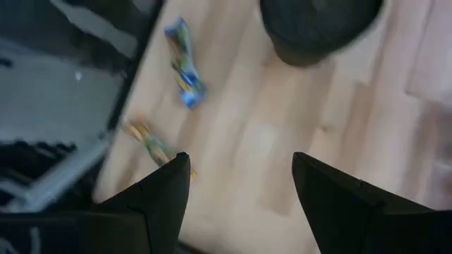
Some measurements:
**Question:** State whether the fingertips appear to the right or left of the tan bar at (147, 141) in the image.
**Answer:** Right

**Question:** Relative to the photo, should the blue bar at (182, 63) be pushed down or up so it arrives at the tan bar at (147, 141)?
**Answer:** Down

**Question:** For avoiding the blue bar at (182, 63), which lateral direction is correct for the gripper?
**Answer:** Right

